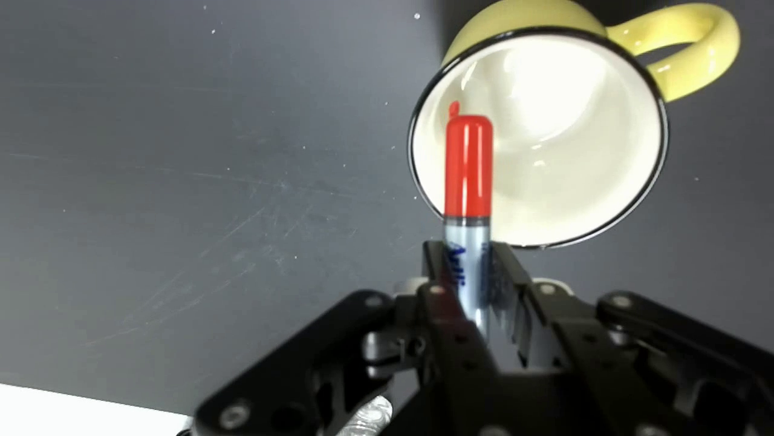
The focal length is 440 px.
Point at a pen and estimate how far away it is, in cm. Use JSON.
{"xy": [466, 243], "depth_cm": 16.2}
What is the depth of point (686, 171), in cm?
26.3
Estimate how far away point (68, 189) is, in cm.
37.0
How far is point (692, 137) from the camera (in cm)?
25.0
